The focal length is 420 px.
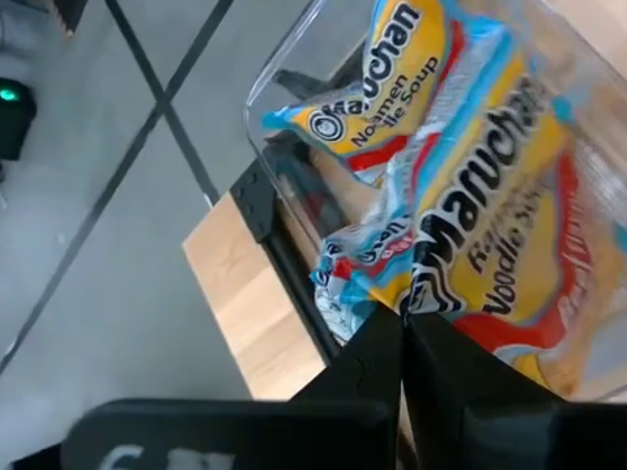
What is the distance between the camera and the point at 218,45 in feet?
5.349

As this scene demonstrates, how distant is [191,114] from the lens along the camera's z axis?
175.5 cm

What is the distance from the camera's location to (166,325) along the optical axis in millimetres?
1972

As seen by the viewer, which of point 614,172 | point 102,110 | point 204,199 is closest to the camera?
point 614,172

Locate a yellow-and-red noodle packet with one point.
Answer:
[511, 222]

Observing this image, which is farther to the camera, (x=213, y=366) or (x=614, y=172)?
(x=213, y=366)

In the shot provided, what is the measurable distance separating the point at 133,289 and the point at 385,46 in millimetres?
2143

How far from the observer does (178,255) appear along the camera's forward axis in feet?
6.159

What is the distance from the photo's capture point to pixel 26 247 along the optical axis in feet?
9.475

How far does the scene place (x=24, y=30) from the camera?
266.6 centimetres

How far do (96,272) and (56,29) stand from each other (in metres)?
1.327

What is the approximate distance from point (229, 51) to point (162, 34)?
0.436m

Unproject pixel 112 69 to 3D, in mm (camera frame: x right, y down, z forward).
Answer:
(-940, -780, 2099)

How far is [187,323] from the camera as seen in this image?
1.871 metres

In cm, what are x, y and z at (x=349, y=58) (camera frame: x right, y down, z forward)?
(2.3, -11.0, 26.3)

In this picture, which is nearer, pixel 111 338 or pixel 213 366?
pixel 213 366

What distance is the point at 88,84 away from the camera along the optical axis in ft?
7.405

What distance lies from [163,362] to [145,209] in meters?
0.705
